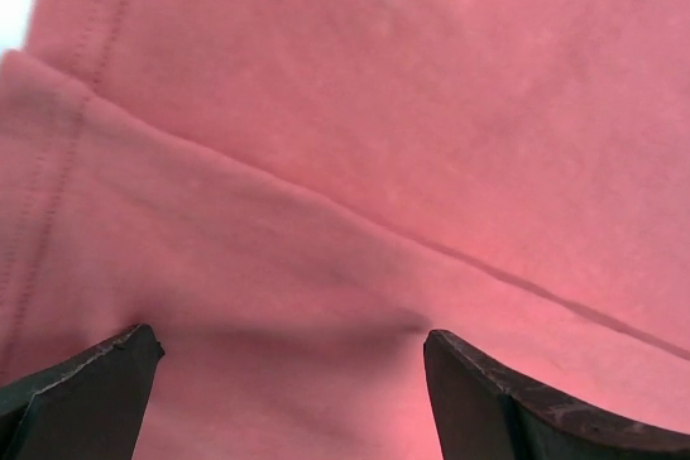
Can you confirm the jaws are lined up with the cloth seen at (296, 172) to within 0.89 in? nope
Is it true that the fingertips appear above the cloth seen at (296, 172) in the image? Nope.
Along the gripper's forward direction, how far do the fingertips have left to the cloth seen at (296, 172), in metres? The cloth seen at (296, 172) lies ahead of the gripper tips, along the gripper axis, by 0.034 m.
